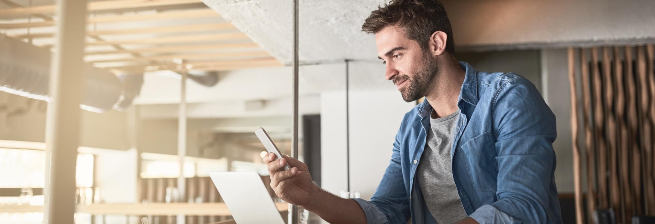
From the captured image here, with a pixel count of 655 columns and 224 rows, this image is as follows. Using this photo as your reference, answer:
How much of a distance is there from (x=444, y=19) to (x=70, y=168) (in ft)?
3.99

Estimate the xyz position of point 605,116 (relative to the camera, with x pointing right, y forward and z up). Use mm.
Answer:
(2604, 4242, -40)

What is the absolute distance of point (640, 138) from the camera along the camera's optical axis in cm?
402

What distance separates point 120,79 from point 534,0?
12.5ft

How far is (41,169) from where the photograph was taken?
688 cm

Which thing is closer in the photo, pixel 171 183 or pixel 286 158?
pixel 286 158

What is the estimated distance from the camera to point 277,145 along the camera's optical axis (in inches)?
368

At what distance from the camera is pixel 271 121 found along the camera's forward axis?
340 inches

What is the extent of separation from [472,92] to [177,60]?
440cm

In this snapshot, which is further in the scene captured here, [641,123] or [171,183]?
[171,183]

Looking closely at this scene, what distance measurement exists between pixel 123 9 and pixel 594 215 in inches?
159

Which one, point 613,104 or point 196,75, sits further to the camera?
point 196,75

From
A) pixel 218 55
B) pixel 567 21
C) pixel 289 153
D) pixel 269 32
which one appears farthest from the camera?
pixel 289 153

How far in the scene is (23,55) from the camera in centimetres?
285

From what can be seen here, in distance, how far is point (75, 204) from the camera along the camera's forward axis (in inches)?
24.3

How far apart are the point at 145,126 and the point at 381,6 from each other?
8.99m

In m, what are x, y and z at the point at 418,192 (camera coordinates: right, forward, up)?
(0.29, 1.46, -0.26)

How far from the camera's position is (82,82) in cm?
64

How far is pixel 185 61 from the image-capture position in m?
4.81

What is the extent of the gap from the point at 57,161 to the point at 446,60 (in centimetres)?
117

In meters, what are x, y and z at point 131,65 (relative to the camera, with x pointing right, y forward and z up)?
(-1.87, 4.32, 0.44)

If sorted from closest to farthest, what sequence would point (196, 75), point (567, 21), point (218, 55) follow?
point (567, 21) → point (218, 55) → point (196, 75)

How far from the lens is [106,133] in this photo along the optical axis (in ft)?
31.0
